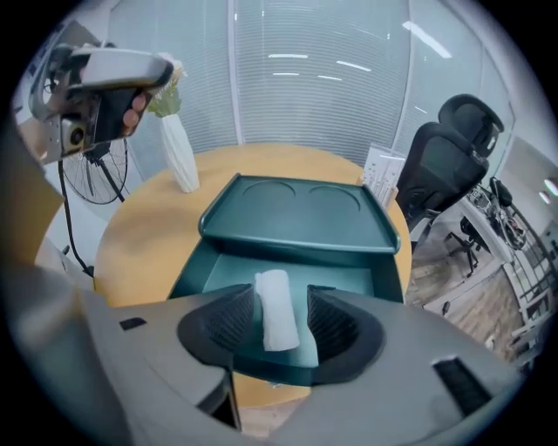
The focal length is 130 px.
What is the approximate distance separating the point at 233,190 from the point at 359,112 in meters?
0.983

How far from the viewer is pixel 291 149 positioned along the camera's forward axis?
671 millimetres

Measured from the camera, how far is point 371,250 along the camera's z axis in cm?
13.3

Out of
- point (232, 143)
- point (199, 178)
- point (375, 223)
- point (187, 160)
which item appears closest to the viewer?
point (375, 223)

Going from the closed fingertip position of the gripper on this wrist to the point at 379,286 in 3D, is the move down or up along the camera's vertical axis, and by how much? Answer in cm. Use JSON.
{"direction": "down", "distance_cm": 3.4}

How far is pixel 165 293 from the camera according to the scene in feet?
0.479

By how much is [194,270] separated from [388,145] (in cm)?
127.9

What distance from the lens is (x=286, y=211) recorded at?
17.9cm

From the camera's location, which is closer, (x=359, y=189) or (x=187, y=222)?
(x=359, y=189)

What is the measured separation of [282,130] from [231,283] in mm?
911

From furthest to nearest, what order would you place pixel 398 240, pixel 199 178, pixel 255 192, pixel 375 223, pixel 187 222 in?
pixel 199 178 > pixel 187 222 > pixel 255 192 > pixel 375 223 > pixel 398 240

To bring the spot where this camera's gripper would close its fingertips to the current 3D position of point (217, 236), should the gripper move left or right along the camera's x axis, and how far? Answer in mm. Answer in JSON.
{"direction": "left", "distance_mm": 67}

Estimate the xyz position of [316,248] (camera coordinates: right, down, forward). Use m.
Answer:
(0.042, 0.031, 0.142)

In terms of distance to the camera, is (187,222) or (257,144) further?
(257,144)

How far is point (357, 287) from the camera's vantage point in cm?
15.5

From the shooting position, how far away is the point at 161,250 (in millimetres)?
201

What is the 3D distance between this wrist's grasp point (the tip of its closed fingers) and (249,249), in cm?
7.4

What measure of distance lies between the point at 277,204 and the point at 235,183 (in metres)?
0.093

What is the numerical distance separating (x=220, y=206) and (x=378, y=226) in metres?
0.227

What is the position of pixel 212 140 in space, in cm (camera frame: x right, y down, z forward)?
(-47.7, -57.8, 80.1)

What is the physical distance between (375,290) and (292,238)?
0.141 metres

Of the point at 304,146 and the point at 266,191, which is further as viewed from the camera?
the point at 304,146

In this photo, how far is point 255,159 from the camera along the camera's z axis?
21.12 inches

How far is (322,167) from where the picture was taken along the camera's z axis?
47.9 cm

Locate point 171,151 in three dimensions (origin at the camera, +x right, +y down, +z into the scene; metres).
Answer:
(-0.277, -0.180, 0.259)

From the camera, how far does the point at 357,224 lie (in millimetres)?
161

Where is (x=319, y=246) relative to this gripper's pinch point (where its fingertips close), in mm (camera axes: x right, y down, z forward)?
(53, -24, 35)
